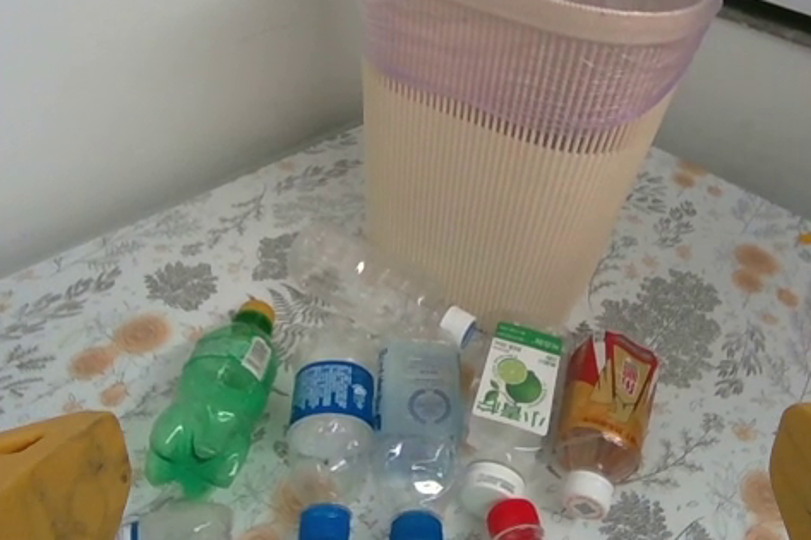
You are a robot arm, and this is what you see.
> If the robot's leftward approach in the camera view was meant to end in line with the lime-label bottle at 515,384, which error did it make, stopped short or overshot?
Overshot.
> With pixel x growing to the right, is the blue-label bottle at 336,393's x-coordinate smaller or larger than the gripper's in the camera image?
Smaller.
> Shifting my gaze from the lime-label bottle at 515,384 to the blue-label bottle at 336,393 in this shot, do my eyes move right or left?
Left.
